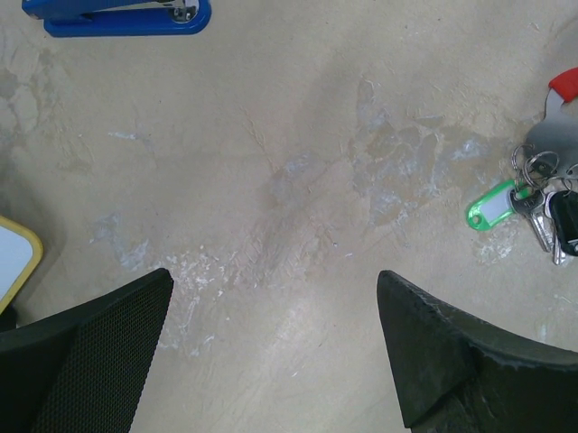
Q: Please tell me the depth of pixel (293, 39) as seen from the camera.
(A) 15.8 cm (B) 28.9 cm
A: (B) 28.9 cm
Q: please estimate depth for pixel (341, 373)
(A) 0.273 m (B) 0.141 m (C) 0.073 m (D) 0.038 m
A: (A) 0.273 m
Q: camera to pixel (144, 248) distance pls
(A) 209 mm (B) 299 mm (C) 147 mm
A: (B) 299 mm
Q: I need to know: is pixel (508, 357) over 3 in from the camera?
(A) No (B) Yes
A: (A) No
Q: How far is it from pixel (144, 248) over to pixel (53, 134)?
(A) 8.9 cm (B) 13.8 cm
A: (B) 13.8 cm
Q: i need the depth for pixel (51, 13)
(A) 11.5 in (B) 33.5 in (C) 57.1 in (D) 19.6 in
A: (A) 11.5 in
